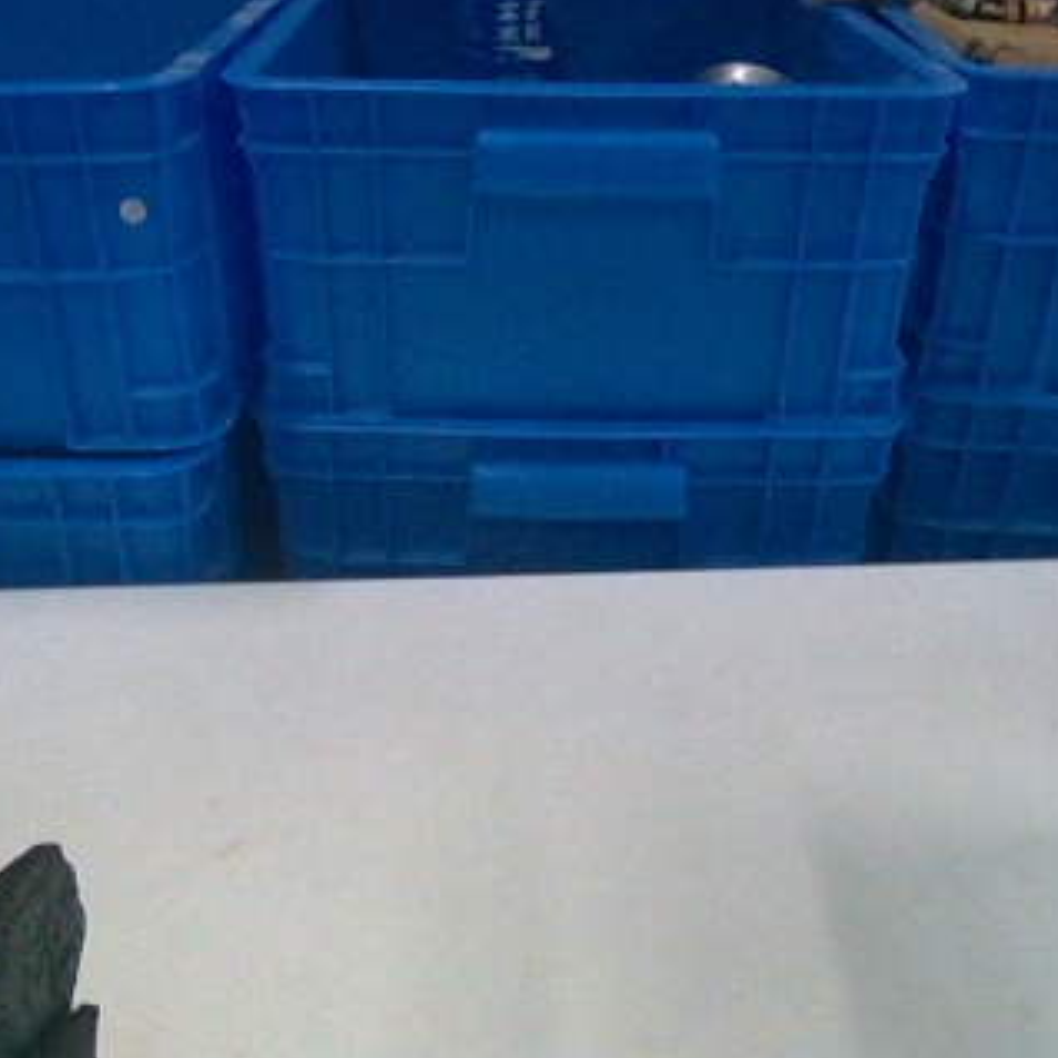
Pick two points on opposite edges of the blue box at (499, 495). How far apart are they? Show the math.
True size: about 29.4 cm
Endpoints: (277, 495), (873, 495)
Size in pixels = 873 - 277 = 596 px
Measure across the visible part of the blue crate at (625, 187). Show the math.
True size: about 29.1 cm
Endpoints: (257, 187), (923, 187)
Size in pixels = 923 - 257 = 666 px
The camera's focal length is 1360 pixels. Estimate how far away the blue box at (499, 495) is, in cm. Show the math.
Distance = focal length * true size / size in pixels = 1360 * 29.4 / 596 = 67.1 cm
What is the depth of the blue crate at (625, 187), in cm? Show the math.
Distance = focal length * true size / size in pixels = 1360 * 29.1 / 666 = 59.4 cm
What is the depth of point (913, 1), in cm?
77.5
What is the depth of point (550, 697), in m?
0.542
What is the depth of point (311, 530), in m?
0.675
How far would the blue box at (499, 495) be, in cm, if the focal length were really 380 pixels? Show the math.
Distance = focal length * true size / size in pixels = 380 * 29.4 / 596 = 18.7 cm
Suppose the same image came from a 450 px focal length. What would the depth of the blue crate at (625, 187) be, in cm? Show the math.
Distance = focal length * true size / size in pixels = 450 * 29.1 / 666 = 19.7 cm
